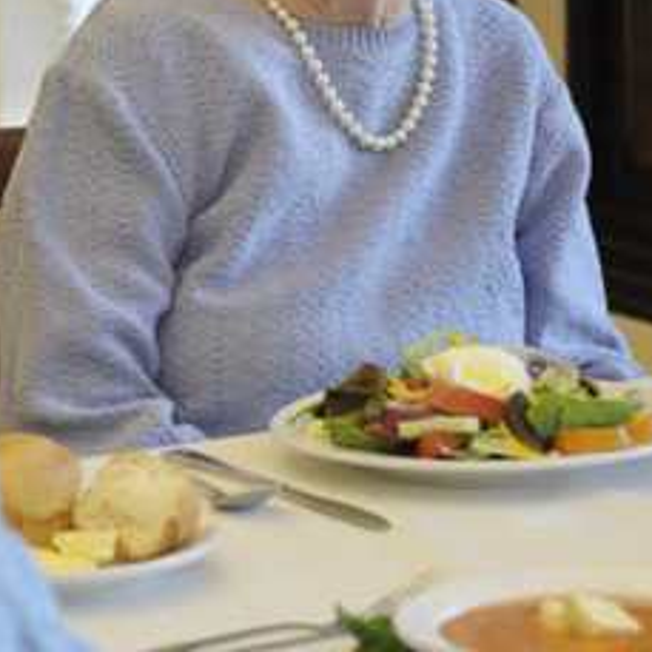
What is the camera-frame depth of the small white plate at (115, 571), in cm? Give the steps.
Edge pixels: (39, 569), (213, 543)
Physical size parallel to the image plane ~ 7.6 cm
Size in the image = sqrt((213 - 39)**2 + (569 - 543)**2) = 176 px
Focal length ~ 4500 px
Depth = focal length * physical size / size in the image = 4500 * 7.6 / 176 = 194.3 cm
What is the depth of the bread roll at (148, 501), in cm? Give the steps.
Edge pixels: (73, 507), (209, 507)
Physical size parallel to the image plane ~ 6.0 cm
Size in the image = 209 - 73 = 136 px
Depth = focal length * physical size / size in the image = 4500 * 6.0 / 136 = 198.5 cm
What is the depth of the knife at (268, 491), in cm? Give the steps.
Edge pixels: (167, 451), (391, 529)
Physical size parallel to the image plane ~ 11.1 cm
Size in the image = sqrt((391 - 167)**2 + (529 - 451)**2) = 237 px
Depth = focal length * physical size / size in the image = 4500 * 11.1 / 237 = 210.8 cm
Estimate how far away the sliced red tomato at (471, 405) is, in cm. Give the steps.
Edge pixels: (429, 393), (504, 413)
Physical size parallel to the image plane ~ 3.8 cm
Size in the image = sqrt((504 - 429)**2 + (413 - 393)**2) = 78 px
Depth = focal length * physical size / size in the image = 4500 * 3.8 / 78 = 219.2 cm
